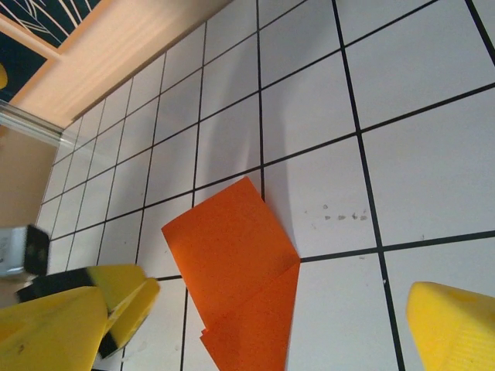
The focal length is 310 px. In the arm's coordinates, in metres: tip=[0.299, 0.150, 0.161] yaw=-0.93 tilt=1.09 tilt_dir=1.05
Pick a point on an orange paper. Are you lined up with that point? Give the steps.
Orange paper: pixel (237, 260)
Going straight down, the gripper lands at: (392, 324)
Offset right in the picture: about -0.113 m
Offset up in the picture: about 0.057 m
Picture right, in the arm's axes = (cos(yaw), sin(yaw)) = (cos(-0.93), sin(-0.93)) = (0.598, -0.802)
Picture up, in the arm's axes = (-sin(yaw), cos(yaw)) = (0.802, 0.598)
Move = offset right * picture right + offset up * picture up = -0.113 * (0.598, -0.802) + 0.057 * (0.802, 0.598) = (-0.022, 0.125) m
Goal = tip + move = (0.299, 0.150) + (-0.022, 0.125) = (0.277, 0.275) m
Distance to move = sqrt((-0.022)^2 + 0.125^2) = 0.127 m
Lined up (within 0.02 m)? 0.127 >= 0.02, so no
